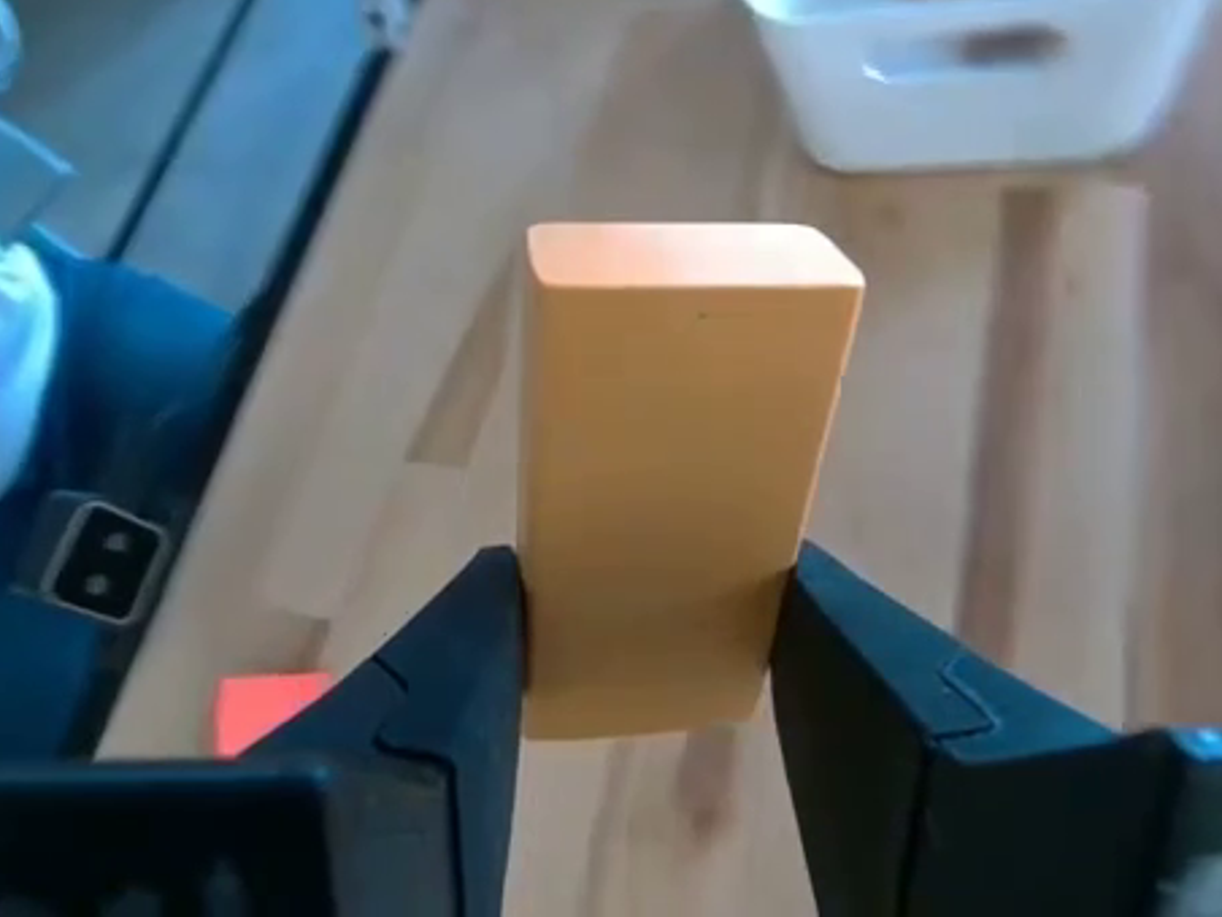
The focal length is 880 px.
What's the actual width across the plain light wood block located at <690, 317>, in centimeters? Round it. Write numbers in words.
Answer:
three centimetres
camera to the plain light wood block located at <690, 317> distance pls
Give it in centimeters. Round it. Write numbers in words.
Answer:
eight centimetres
